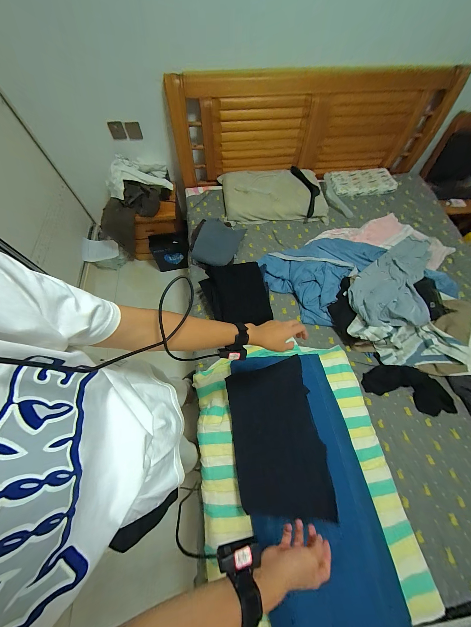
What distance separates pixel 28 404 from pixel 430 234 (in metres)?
2.265

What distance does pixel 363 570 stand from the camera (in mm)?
647

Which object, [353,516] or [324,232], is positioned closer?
[353,516]

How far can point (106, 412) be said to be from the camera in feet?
1.055

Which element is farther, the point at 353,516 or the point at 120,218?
the point at 120,218

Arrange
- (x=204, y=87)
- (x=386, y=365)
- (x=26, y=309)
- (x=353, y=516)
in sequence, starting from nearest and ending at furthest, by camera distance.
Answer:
1. (x=26, y=309)
2. (x=353, y=516)
3. (x=386, y=365)
4. (x=204, y=87)

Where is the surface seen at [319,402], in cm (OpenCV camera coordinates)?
(34.7, 36.8, 87.7)

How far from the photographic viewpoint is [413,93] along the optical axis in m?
1.499

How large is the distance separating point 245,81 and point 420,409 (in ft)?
6.704

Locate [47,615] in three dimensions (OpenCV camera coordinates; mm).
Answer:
(-166, 267, 187)

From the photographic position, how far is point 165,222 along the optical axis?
1.724m

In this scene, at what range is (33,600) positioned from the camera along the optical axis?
0.182m

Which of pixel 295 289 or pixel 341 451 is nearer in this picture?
pixel 341 451

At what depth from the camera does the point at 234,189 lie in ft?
5.074

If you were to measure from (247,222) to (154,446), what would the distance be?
4.747 ft

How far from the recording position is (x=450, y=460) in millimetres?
939

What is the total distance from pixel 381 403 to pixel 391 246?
3.438ft

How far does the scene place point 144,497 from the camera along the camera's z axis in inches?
14.37

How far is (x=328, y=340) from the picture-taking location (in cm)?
113.9

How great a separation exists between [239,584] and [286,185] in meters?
1.902

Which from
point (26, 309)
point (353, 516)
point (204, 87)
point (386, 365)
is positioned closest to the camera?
point (26, 309)

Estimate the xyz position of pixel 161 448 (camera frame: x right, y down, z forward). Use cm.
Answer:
(-14.0, 25.8, 40.3)

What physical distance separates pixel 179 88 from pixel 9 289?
5.560ft
